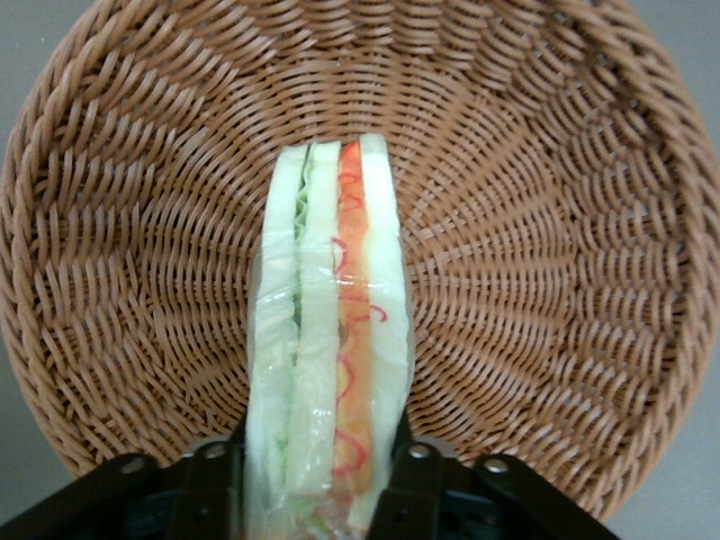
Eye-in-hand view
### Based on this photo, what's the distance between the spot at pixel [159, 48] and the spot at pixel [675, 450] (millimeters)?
330 millimeters

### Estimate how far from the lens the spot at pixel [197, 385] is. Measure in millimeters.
224 millimeters

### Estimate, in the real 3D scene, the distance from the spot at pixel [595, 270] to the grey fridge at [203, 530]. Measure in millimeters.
I can't spot any grey fridge.

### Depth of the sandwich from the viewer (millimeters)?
132 millimeters

